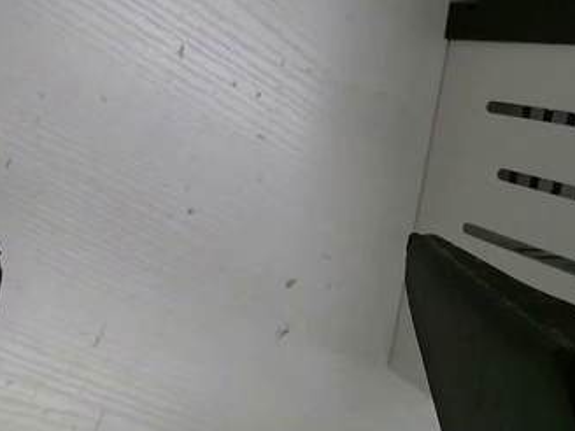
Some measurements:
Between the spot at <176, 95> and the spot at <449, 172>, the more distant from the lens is the spot at <449, 172>.
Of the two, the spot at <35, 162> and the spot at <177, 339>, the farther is the spot at <177, 339>.
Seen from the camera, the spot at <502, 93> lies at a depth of 13.3 inches.
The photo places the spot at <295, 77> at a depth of 12.8 inches.
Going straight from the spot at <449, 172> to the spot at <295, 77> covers 3.9 inches.
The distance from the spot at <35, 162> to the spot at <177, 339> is 4.3 inches.
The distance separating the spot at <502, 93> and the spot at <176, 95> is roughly 6.2 inches.
